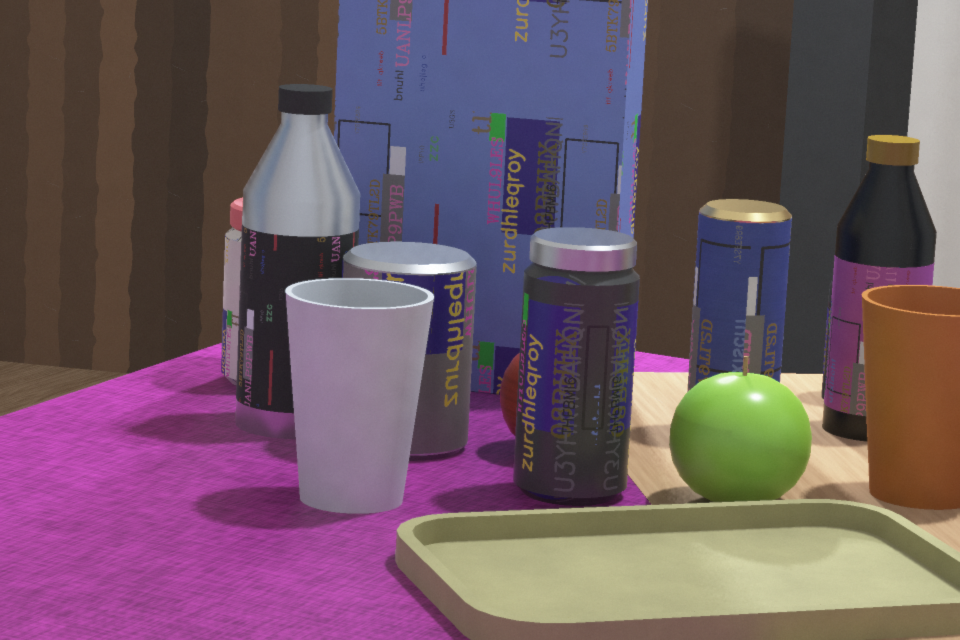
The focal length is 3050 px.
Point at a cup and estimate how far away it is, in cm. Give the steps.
Location: (355, 388)
Endpoints: (360, 279), (360, 513)
Size in the image = 513 - 279 = 234 px
True size ~ 12.7 cm
Depth = focal length * true size / size in the image = 3050 * 12.7 / 234 = 165.5 cm
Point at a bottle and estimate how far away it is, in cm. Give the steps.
Location: (288, 249)
Endpoints: (241, 259), (342, 263)
Size in the image = sqrt((342 - 241)**2 + (263 - 259)**2) = 101 px
True size ~ 5.7 cm
Depth = focal length * true size / size in the image = 3050 * 5.7 / 101 = 172.1 cm
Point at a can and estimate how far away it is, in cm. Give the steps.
Location: (739, 289)
Endpoints: (694, 294), (785, 300)
Size in the image = sqrt((785 - 694)**2 + (300 - 294)**2) = 91 px
True size ~ 5.2 cm
Depth = focal length * true size / size in the image = 3050 * 5.2 / 91 = 174.3 cm
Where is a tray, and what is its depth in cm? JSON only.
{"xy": [685, 572], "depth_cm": 148.3}
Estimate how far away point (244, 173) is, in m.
5.132
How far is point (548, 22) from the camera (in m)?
1.787
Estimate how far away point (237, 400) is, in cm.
173.1
